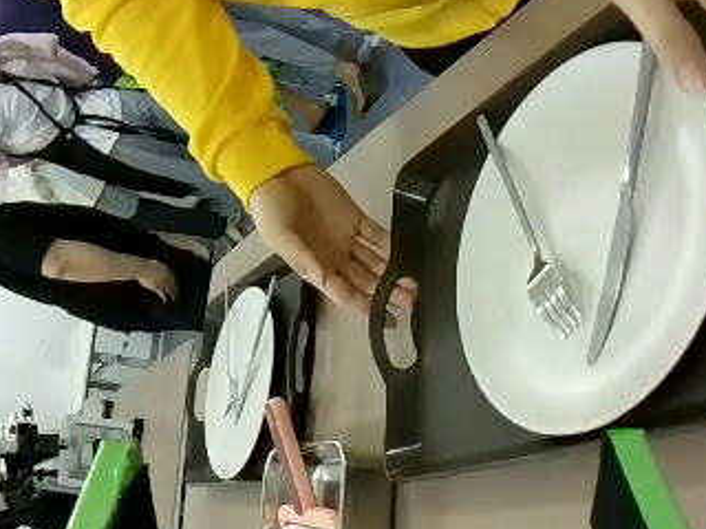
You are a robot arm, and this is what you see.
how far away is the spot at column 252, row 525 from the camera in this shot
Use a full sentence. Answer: Judging by eye, the spot at column 252, row 525 is 95 cm from the camera.
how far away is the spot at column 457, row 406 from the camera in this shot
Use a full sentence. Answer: Judging by eye, the spot at column 457, row 406 is 61 cm from the camera.
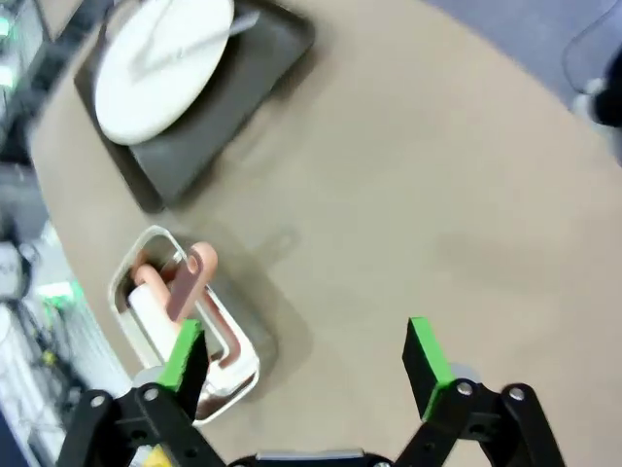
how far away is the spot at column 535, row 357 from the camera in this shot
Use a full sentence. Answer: Judging by eye, the spot at column 535, row 357 is 25 cm from the camera.
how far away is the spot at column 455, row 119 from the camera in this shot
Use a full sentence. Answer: Judging by eye, the spot at column 455, row 119 is 28 cm from the camera.
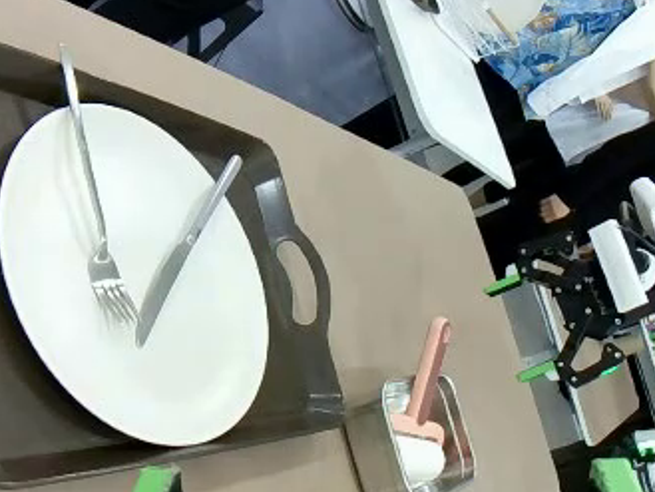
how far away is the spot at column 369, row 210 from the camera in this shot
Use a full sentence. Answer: Judging by eye, the spot at column 369, row 210 is 92 cm from the camera.
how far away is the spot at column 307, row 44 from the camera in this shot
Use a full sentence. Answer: Judging by eye, the spot at column 307, row 44 is 313 cm from the camera.
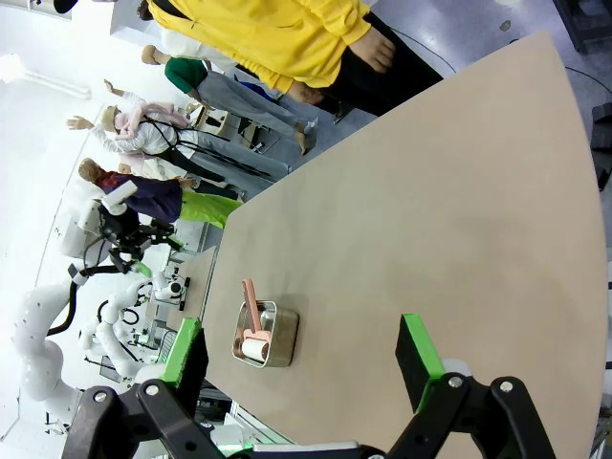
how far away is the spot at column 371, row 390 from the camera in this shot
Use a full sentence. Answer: Judging by eye, the spot at column 371, row 390 is 43 cm from the camera.
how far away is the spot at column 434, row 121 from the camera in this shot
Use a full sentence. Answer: Judging by eye, the spot at column 434, row 121 is 49 cm from the camera.
